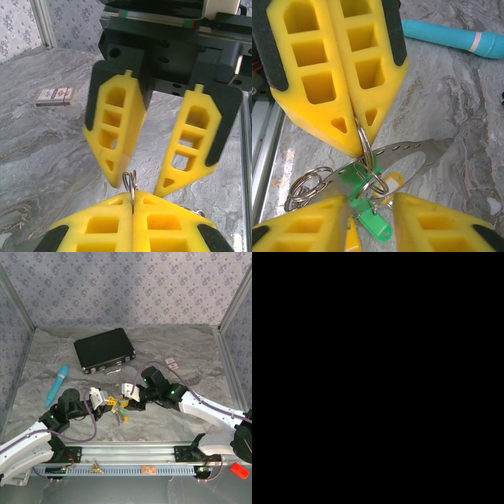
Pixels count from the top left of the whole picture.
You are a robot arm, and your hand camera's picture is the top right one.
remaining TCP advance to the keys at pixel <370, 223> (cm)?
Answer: 9.4 cm
